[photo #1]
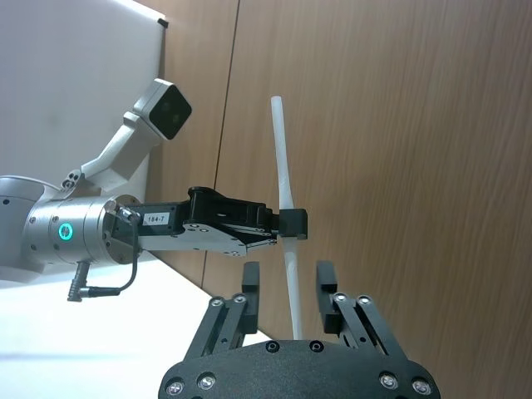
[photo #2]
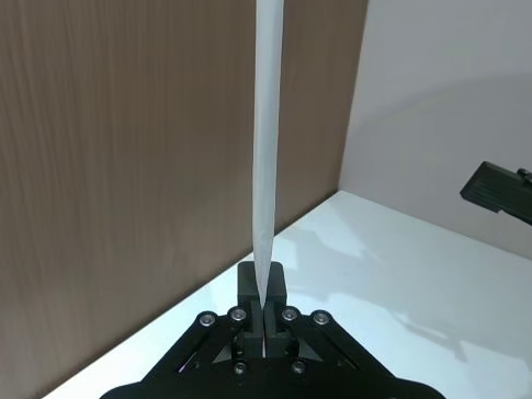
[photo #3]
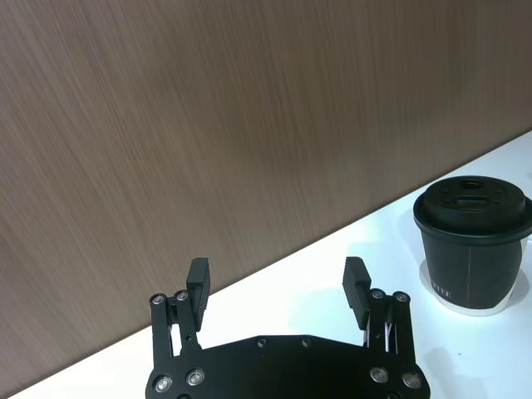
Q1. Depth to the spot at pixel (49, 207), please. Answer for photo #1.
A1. 25.9 cm.

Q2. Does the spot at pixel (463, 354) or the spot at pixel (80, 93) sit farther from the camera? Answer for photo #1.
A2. The spot at pixel (80, 93).

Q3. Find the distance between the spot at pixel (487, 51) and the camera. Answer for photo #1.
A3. 36.0 cm.

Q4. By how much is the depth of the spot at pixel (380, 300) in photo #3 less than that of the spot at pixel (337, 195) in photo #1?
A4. 35.3 cm.

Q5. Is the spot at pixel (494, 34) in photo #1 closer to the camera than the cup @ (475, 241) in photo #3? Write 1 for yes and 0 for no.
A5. 0

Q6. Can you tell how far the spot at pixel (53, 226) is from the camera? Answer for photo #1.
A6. 25.0 cm.

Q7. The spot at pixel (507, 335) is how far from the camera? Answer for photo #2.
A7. 47.0 cm.

